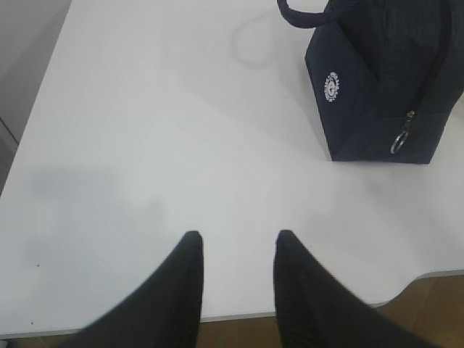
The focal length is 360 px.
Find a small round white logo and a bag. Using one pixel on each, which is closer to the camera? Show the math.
Small round white logo: at (332, 83), depth ≈ 41.5 cm
Bag: at (384, 59), depth ≈ 30.6 cm
Depths: 30.6 < 41.5
Closer: bag
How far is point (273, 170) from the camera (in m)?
0.425
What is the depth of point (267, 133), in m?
0.462
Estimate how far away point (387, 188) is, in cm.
41.4
